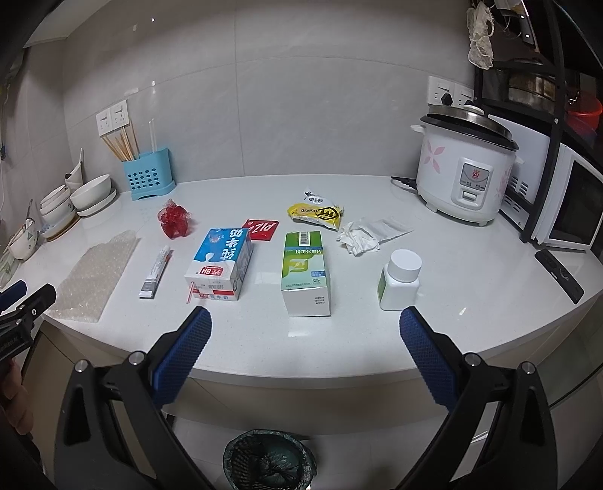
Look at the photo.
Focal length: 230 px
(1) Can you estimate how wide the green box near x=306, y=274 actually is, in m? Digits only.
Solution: 0.051
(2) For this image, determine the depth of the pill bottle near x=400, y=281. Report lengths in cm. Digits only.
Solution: 23.4
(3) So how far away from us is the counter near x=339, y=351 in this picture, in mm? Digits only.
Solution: 222
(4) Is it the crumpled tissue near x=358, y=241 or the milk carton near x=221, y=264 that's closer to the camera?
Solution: milk carton
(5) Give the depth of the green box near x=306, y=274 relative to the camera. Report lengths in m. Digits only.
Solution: 0.247
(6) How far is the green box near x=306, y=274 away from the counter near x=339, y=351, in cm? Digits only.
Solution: 8.9
